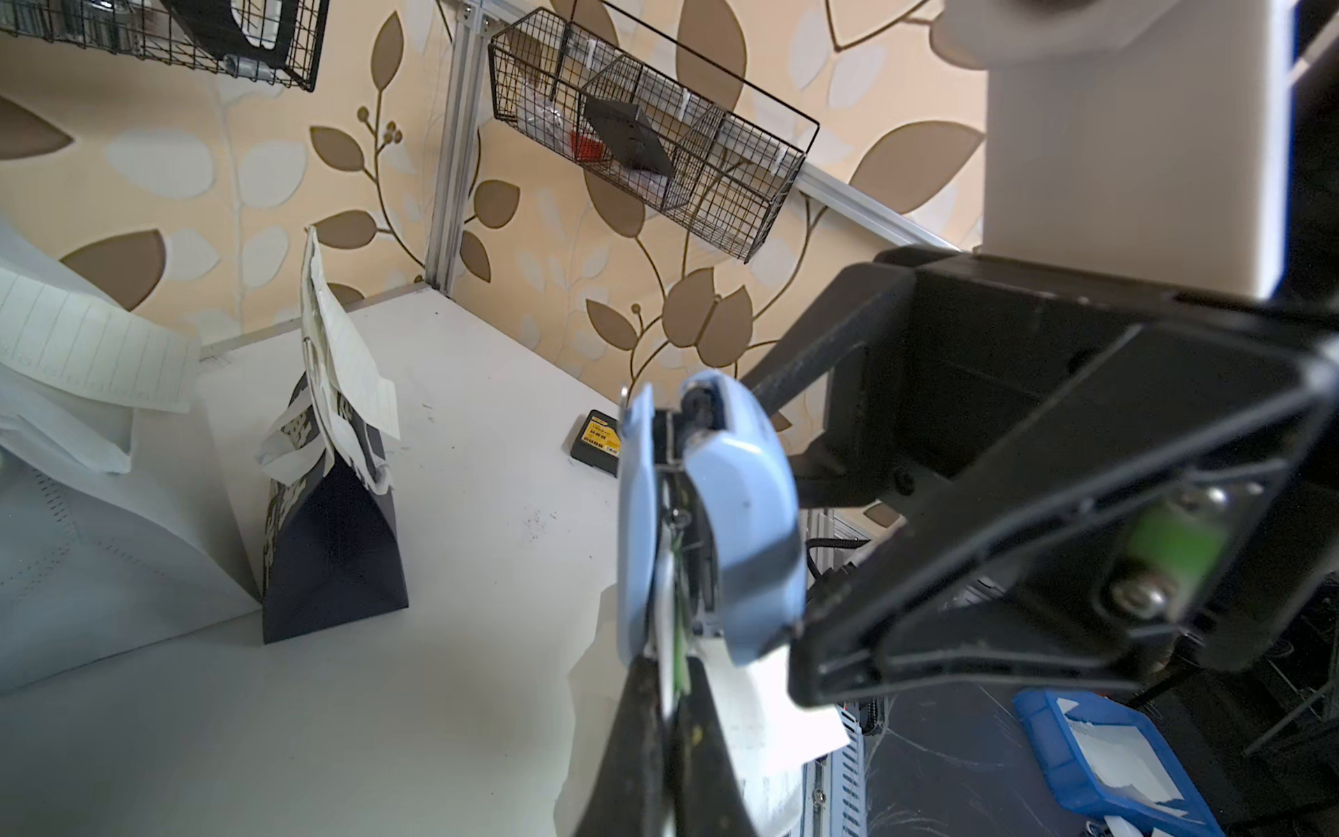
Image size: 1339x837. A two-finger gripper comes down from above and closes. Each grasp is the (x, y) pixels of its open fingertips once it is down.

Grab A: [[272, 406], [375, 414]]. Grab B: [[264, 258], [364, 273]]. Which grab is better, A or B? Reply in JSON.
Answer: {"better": "A", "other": "off_balance"}

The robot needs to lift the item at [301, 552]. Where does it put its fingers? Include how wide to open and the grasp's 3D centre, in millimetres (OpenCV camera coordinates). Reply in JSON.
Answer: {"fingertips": [[248, 330], [372, 326]], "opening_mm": 61, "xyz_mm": [-214, -50, 282]}

